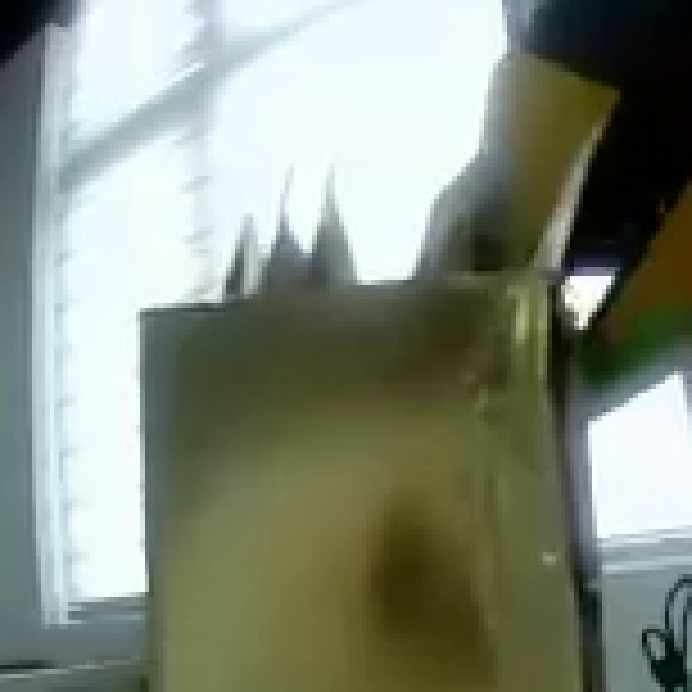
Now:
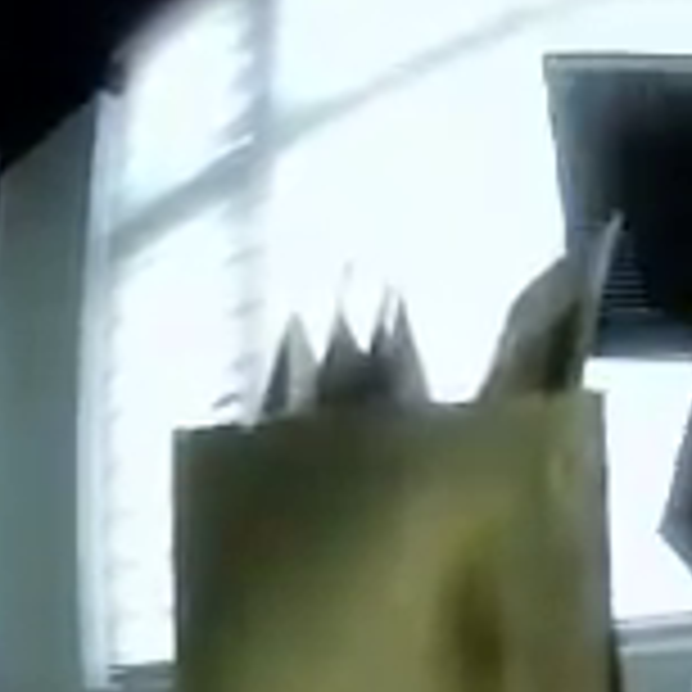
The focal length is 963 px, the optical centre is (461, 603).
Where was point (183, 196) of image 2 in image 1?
[133, 126]
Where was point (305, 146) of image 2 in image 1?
[255, 69]
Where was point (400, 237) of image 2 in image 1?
[349, 154]
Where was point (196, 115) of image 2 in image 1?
[146, 43]
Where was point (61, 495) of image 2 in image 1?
[17, 431]
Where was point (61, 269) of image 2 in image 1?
[11, 204]
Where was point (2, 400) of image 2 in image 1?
out of view
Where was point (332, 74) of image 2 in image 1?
out of view
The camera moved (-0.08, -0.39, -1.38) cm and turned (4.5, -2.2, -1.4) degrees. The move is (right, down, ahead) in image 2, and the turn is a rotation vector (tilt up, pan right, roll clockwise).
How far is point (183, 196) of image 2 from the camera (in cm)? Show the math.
Same point in image 1: (133, 126)
Lens distortion: too large to triangulate
Estimated depth ≈ 238.6 cm
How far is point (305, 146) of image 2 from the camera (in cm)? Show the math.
Same point in image 1: (255, 69)
Lens distortion: too large to triangulate
Estimated depth ≈ 211.0 cm
